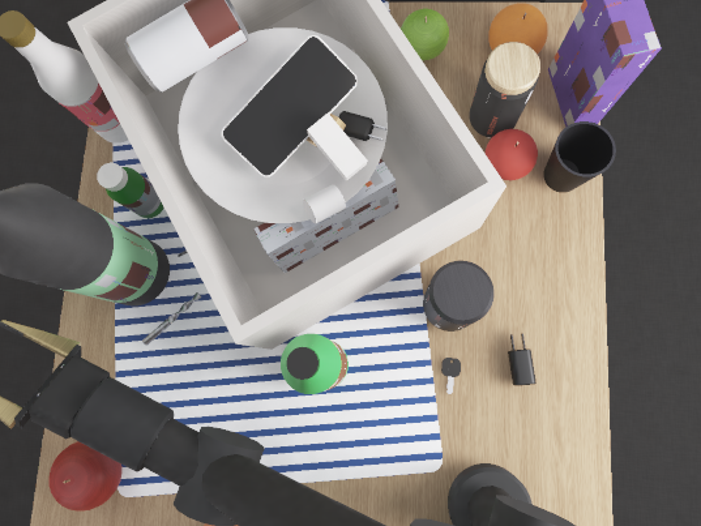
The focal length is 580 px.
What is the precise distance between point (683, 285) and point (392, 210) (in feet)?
3.63

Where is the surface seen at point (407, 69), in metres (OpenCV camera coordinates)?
(0.060, -0.202, 0.606)

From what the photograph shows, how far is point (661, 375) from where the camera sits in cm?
145.5

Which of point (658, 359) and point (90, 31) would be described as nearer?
point (90, 31)

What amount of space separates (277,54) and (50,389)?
0.44 meters

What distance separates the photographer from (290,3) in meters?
0.78

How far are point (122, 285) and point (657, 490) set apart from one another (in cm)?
135.4

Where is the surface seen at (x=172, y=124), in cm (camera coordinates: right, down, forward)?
(-23.9, -18.6, 77.8)

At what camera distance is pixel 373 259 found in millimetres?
557

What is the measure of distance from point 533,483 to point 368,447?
19.2cm

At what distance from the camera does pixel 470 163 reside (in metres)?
0.58

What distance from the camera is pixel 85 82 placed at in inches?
25.57

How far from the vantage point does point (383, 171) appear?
65.8cm

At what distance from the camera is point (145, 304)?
2.428 feet

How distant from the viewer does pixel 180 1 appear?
0.67 metres
